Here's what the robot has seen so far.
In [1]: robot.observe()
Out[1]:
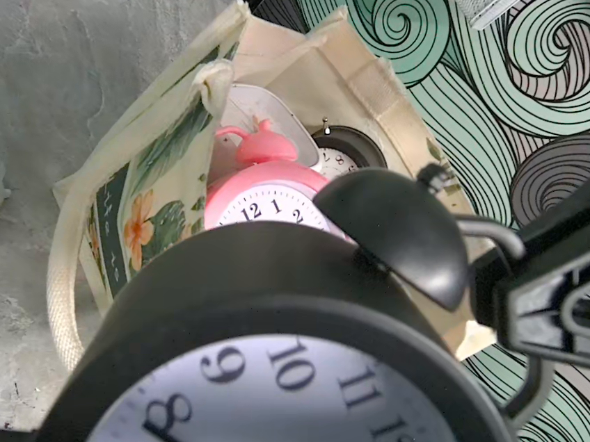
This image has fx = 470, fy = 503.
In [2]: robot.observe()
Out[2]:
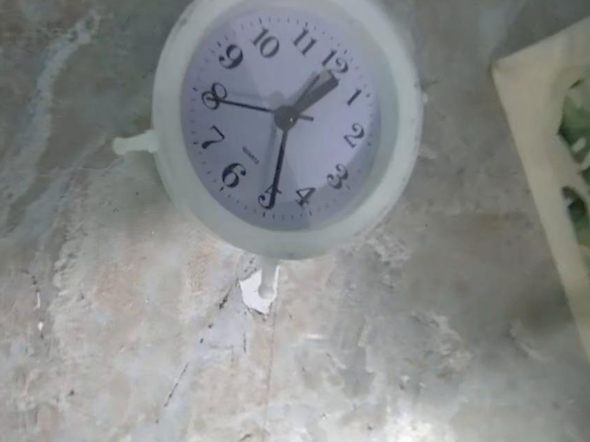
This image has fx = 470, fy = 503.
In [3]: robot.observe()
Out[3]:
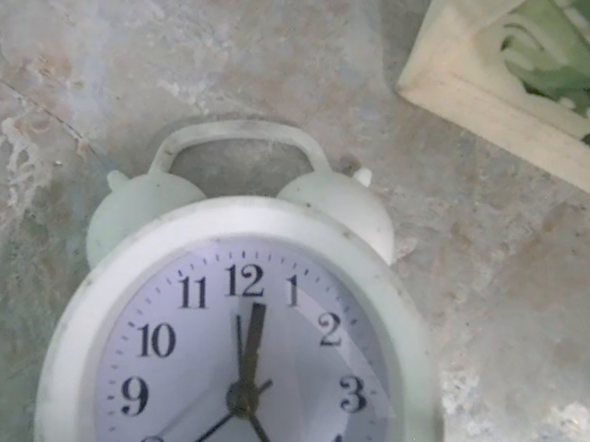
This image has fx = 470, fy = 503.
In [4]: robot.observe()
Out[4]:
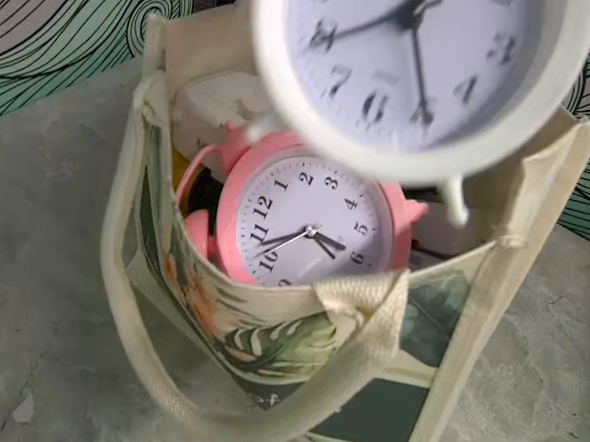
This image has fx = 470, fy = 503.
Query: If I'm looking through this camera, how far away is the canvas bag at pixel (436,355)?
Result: 245mm
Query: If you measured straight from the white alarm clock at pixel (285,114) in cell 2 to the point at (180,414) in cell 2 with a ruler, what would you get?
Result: 110mm
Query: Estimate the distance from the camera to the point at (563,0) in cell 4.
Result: 120mm
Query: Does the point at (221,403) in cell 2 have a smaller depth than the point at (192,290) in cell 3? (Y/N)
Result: N
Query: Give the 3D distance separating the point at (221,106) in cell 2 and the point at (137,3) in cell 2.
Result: 59mm
